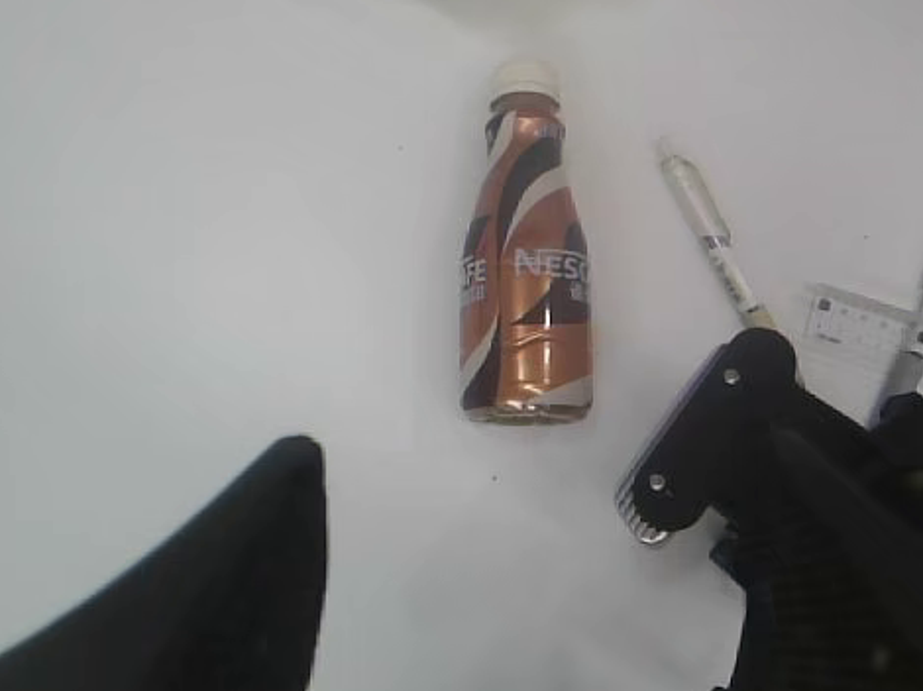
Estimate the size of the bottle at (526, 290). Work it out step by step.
Actual span ≈ 16.5 cm
Edges: (526, 61), (526, 423)
Span in pixels = 423 − 61 = 362 px
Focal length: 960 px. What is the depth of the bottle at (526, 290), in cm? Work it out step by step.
Distance = focal length × actual span ÷ span in pixels = 960 × 16.5 ÷ 362 = 43.8 cm
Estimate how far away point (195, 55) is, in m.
0.47
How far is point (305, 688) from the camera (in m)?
0.11
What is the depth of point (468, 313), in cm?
41.6
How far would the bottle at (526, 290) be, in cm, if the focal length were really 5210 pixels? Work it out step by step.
Distance = focal length × actual span ÷ span in pixels = 5210 × 16.5 ÷ 362 = 237.5 cm
